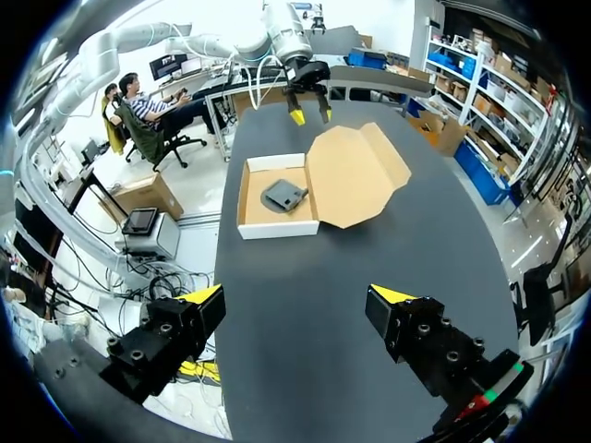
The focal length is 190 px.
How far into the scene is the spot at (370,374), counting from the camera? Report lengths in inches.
8.6 inches

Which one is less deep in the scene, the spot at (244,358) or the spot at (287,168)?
The spot at (244,358)

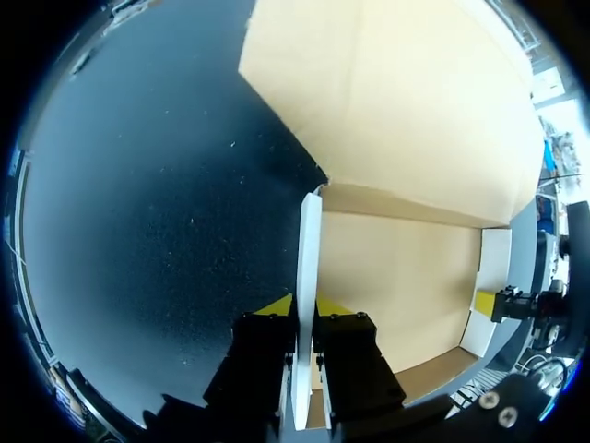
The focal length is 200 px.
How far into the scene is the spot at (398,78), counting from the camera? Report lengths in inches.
5.3 inches

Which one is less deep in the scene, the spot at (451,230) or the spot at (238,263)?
The spot at (238,263)

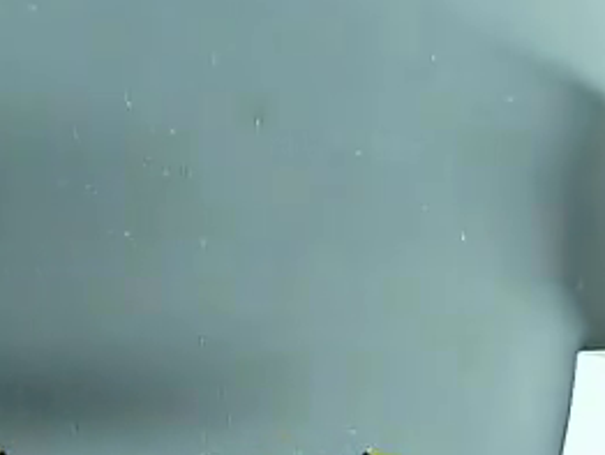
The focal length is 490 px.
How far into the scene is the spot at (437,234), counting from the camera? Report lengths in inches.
8.4 inches

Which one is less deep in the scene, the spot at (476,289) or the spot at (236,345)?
The spot at (236,345)

